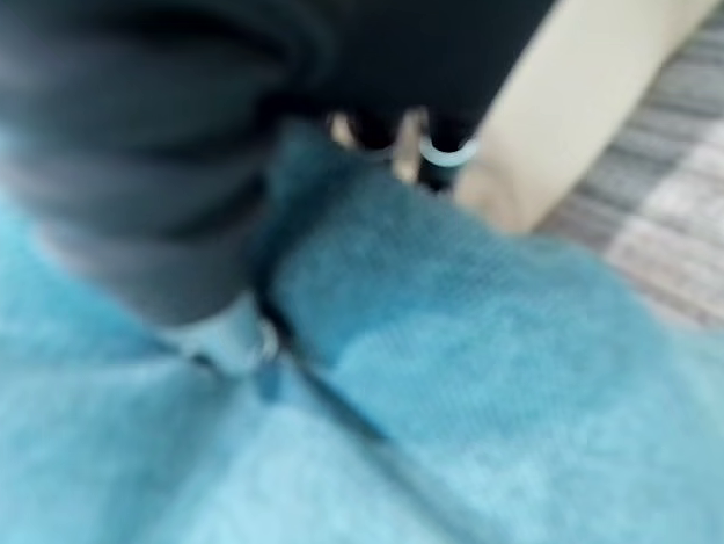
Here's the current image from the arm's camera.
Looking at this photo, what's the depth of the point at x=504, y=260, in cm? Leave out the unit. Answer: 9.0
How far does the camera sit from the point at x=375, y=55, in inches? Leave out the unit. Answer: 2.7
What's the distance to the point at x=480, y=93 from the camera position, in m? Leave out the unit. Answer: 0.084
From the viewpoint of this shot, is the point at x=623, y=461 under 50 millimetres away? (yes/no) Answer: No.
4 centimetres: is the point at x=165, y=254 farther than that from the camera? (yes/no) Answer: Yes.
